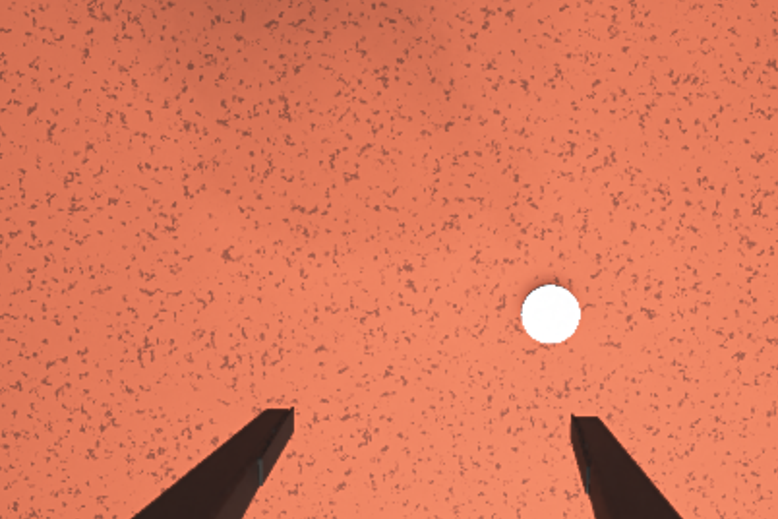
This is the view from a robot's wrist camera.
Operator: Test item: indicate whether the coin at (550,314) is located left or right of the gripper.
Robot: right
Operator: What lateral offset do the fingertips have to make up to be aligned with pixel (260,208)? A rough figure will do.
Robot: left 3 inches
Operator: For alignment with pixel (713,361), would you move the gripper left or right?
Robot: right
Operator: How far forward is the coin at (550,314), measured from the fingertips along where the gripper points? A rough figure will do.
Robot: roughly 3 inches
